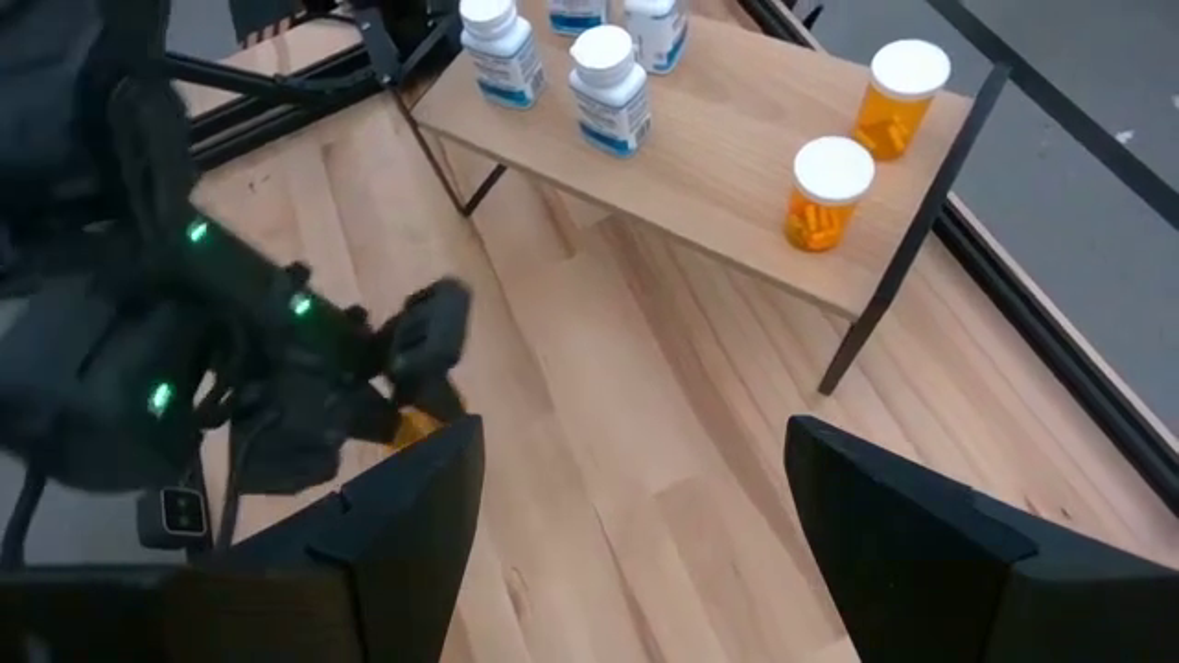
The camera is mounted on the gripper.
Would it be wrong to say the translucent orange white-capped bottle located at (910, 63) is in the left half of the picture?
Yes.
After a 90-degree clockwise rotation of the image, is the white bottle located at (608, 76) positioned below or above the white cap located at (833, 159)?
Above.
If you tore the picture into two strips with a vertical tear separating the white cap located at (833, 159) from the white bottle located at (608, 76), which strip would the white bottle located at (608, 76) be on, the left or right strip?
Left.
